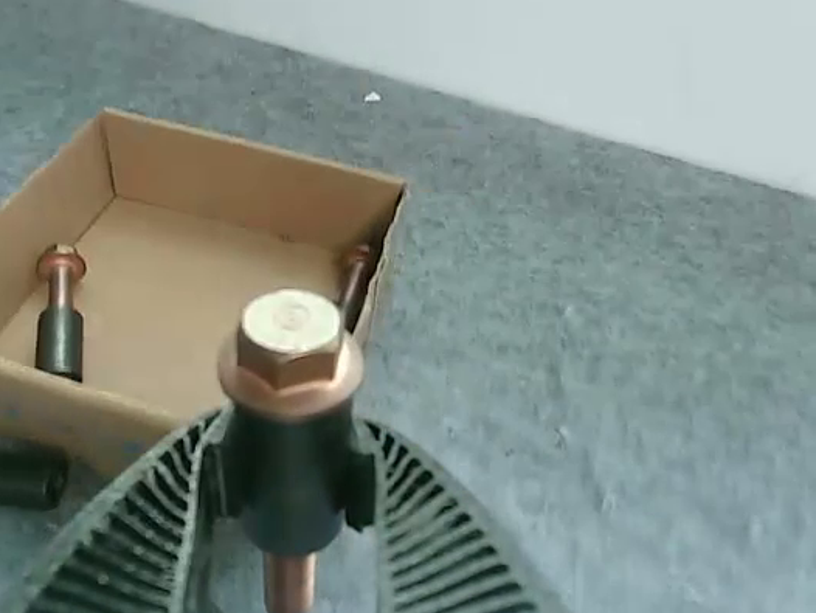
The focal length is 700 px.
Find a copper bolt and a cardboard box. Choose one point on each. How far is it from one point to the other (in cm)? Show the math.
Copper bolt: pixel (59, 267), depth ≈ 31.2 cm
Cardboard box: pixel (190, 222), depth ≈ 35.9 cm
Offset across the image ≈ 5.4 cm
Depth offset = 35.9 - 31.2 = 4.7 cm
Straight-line distance = √(offset across the image² + depth offset²) = √(5.4² + 4.7²) = 7.2 cm
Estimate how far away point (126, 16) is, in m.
0.51
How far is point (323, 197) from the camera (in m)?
0.33
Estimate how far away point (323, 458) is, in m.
0.11
